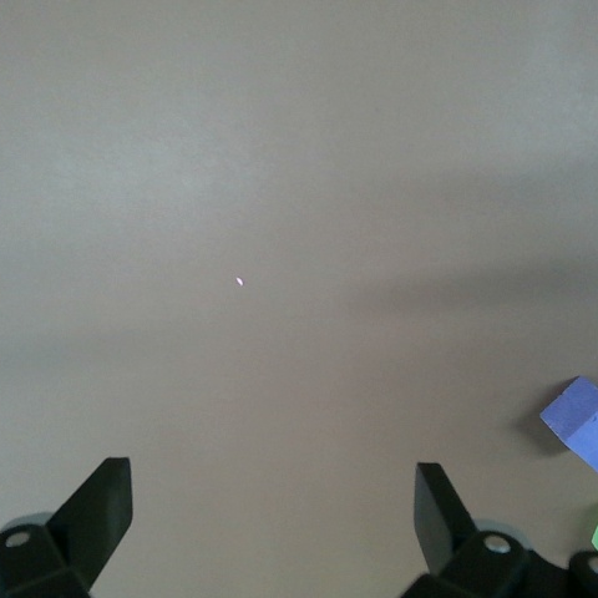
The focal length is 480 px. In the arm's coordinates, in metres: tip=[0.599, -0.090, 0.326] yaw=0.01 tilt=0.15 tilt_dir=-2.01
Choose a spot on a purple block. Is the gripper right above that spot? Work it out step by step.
Purple block: at (589, 422)
Spot straight below the gripper: (314, 293)
Gap right in the image ~ 0.256 m
Gap up in the image ~ -0.115 m
Image right, in the arm's axes = (cos(yaw), sin(yaw)) = (cos(0.01), sin(0.01)) = (1.000, 0.010)
Image up, in the arm's axes = (-sin(yaw), cos(yaw)) = (-0.010, 1.000)
Move = gap right * image right + gap up * image up = 0.256 * (1.000, 0.010) + (-0.115) * (-0.010, 1.000) = (0.257, -0.112) m
New position = tip + move = (0.599, -0.090) + (0.257, -0.112) = (0.856, -0.202) m
Distance to move = sqrt(0.257**2 + (-0.112)**2) = 0.280 m
Lined up (within 0.02 m)? 0.280 >= 0.02, so no
